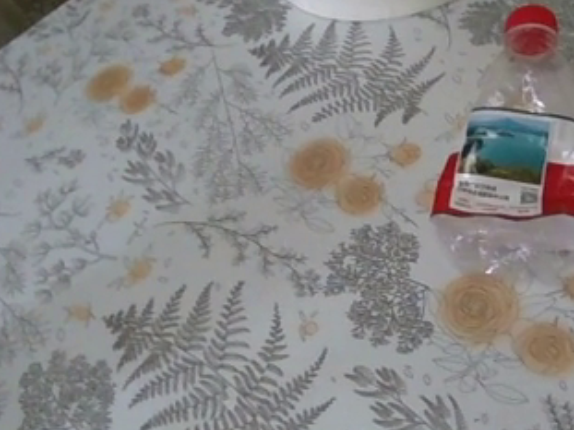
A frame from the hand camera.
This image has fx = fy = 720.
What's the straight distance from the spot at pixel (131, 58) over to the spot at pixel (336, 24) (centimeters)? 17.5 cm
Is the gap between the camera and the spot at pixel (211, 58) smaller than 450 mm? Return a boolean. false
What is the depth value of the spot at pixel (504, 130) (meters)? 0.374 m
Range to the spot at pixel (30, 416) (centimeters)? 42.8 cm
